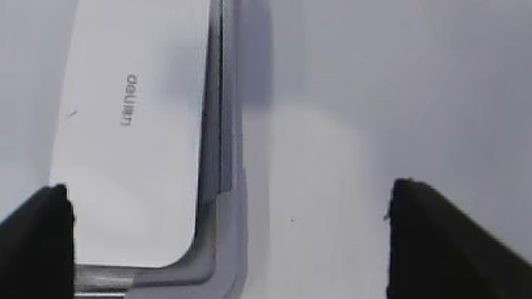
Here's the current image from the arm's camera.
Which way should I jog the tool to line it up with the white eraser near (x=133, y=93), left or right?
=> Left, as far as I can tell.
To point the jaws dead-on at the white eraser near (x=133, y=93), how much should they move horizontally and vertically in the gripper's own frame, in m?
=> Go 0.038 m to the left and 0.044 m down.
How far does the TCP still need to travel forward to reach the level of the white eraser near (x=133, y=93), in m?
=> Something like 0.153 m.
